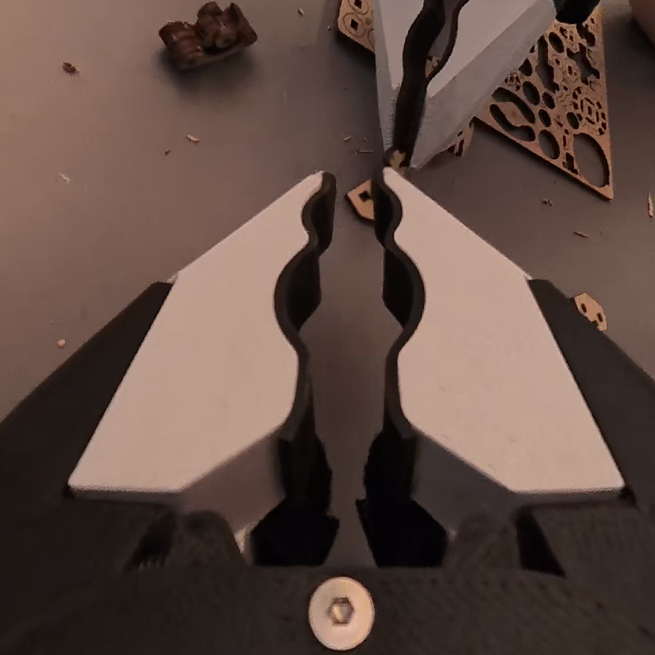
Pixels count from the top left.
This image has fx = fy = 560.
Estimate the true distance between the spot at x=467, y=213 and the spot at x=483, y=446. Straight-line distance, the spot at x=467, y=213 to the spot at x=483, y=446: 17.4 centimeters.
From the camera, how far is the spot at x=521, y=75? The z-distance from the camera to the spot at x=521, y=75 is 25.9 centimeters.
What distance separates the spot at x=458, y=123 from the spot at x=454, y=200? The vector from the spot at x=458, y=123 to the spot at x=454, y=200 has a length of 6.1 centimeters.
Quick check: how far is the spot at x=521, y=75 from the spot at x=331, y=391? The actual distance between the spot at x=521, y=75 and the spot at x=331, y=391 is close to 19.3 centimeters.
